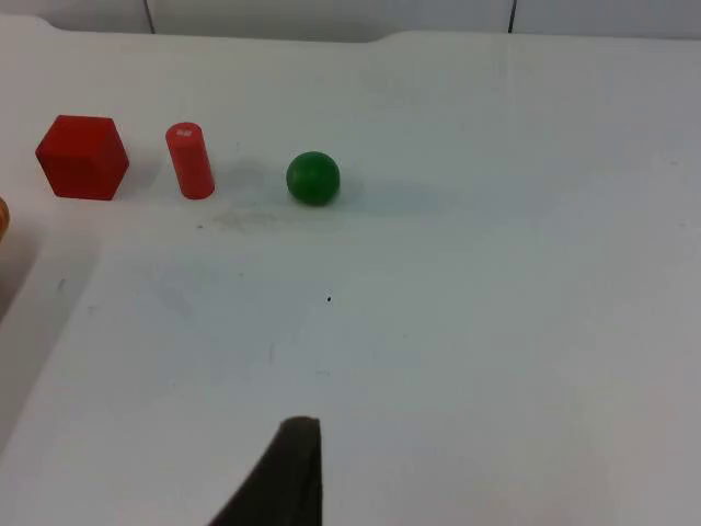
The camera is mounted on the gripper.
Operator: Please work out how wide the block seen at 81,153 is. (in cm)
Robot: 7.3
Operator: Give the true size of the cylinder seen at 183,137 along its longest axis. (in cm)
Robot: 6.4
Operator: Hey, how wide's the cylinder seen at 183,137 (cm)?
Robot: 2.8
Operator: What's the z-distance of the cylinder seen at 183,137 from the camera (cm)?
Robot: 52.4
